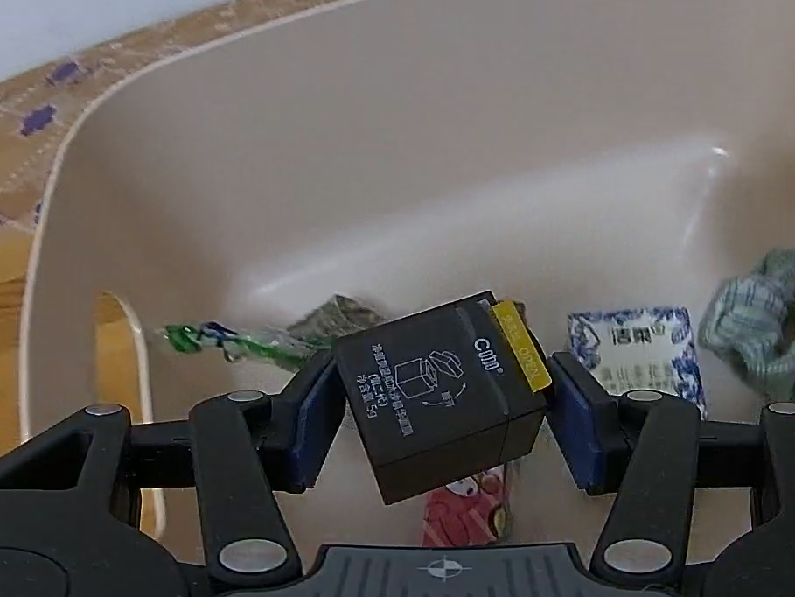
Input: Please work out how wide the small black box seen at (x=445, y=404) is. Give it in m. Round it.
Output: 0.04 m
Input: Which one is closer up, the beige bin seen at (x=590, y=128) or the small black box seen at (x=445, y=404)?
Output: the small black box
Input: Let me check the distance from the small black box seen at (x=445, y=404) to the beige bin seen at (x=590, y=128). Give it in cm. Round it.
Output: 19 cm
